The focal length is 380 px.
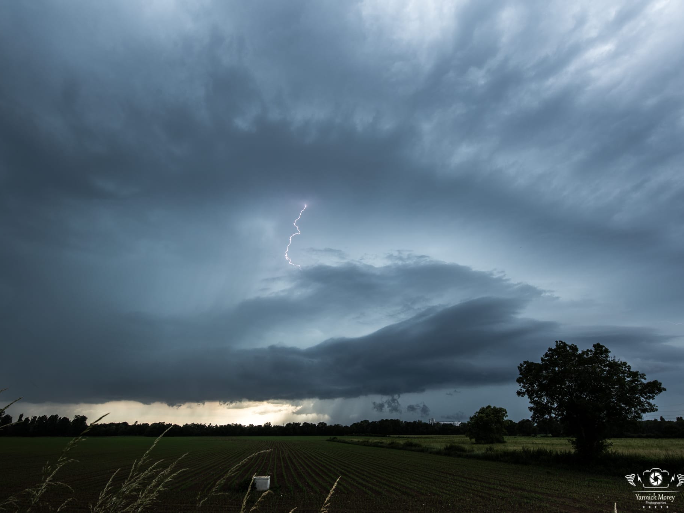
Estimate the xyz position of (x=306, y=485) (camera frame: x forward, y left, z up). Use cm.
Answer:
(3183, 306, -1933)

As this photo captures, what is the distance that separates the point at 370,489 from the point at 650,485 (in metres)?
21.8

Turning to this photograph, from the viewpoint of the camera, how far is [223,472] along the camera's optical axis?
39733 millimetres

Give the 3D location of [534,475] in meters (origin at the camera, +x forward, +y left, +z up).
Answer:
(35.88, -17.91, -20.57)

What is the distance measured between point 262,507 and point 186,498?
649 centimetres

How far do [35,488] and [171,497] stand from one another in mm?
30406

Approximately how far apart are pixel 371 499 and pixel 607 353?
32.6 meters

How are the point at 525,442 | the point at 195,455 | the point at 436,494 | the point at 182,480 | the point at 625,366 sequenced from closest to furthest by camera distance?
the point at 436,494 < the point at 182,480 < the point at 625,366 < the point at 195,455 < the point at 525,442

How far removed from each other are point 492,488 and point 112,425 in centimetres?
3299

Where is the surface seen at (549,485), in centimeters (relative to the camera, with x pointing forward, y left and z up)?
(3064, -1648, -1827)

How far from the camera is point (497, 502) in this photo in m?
24.8

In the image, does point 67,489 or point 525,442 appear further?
point 525,442

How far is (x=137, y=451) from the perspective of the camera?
244 ft

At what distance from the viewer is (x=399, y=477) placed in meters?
36.5

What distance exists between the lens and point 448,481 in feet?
108

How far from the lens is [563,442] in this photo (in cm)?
7437

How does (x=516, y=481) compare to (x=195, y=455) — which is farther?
(x=195, y=455)

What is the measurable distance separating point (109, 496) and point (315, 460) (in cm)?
5987

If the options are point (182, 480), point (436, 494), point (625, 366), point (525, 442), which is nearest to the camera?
point (436, 494)

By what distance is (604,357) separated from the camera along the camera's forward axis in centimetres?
4298

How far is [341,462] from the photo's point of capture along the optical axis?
52.7m

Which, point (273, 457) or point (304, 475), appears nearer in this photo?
point (304, 475)

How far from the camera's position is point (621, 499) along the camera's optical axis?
2504 centimetres
